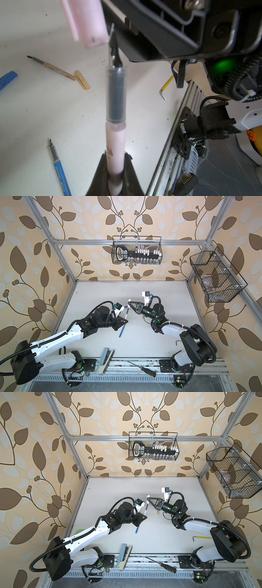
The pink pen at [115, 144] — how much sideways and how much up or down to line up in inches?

0.0 inches to the right and 1.4 inches up.

